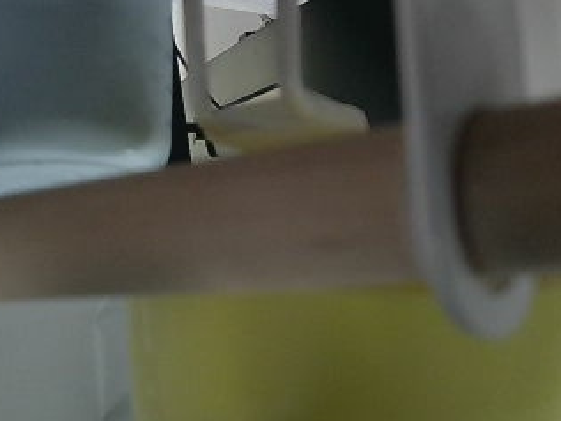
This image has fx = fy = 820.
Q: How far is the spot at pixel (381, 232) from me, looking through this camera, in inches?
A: Around 2.4 inches
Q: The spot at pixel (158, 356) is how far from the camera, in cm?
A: Around 11.5 centimetres
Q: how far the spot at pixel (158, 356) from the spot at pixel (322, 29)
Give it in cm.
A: Around 47.2 centimetres
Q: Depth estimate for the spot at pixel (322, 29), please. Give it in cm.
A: Around 56.2 centimetres
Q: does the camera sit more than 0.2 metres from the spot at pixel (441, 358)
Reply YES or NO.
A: NO
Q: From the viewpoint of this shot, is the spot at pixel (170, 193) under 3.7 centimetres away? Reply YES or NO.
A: NO
